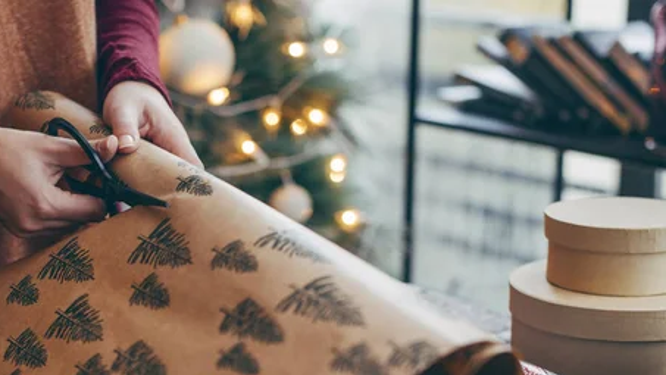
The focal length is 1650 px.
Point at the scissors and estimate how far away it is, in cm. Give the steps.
Location: (99, 174)
Endpoints: (44, 124), (166, 206)
Apparent size = sqrt((166 - 44)^2 + (206 - 124)^2) = 147 px
Actual size ≈ 13.7 cm
Distance from the camera = focal length * actual size / apparent size = 1650 * 13.7 / 147 = 153.8 cm
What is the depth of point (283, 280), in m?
1.33
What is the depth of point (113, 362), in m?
1.38
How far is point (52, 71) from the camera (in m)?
1.80
